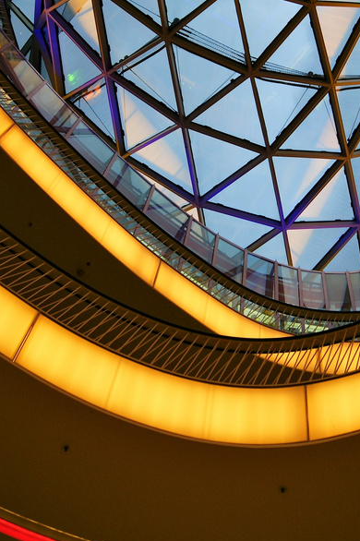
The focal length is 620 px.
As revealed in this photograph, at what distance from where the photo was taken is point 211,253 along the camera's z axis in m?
15.7

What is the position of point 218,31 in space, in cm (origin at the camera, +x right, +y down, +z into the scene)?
(147, -925, 2303)

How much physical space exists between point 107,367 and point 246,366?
3.71 m

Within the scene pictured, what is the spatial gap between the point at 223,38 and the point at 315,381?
58.4 feet

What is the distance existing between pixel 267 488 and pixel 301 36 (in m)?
18.2

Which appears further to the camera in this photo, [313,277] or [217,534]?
[313,277]

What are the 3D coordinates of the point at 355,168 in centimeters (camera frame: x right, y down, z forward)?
(739, -428, 2538)

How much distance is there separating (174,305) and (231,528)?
5.44 meters

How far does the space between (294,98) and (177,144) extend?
5.46 meters

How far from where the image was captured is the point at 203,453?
28.4 ft

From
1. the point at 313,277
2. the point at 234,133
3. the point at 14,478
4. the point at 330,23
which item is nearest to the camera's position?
the point at 14,478

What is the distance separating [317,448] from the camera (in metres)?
8.49

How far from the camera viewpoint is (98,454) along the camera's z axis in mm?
8578

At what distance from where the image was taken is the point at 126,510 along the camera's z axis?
8581mm

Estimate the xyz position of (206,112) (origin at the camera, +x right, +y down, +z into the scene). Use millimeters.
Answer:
(1085, -6572, 25104)

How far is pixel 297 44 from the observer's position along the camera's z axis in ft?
73.8

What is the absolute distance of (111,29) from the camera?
77.7 feet

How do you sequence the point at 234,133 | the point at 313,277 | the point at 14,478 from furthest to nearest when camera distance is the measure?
1. the point at 234,133
2. the point at 313,277
3. the point at 14,478

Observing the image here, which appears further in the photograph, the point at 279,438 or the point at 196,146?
the point at 196,146

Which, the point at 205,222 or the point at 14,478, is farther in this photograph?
the point at 205,222

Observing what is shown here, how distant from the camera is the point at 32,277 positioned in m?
9.72

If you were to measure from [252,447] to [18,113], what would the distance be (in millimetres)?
8174

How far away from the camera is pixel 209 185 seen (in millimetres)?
27454
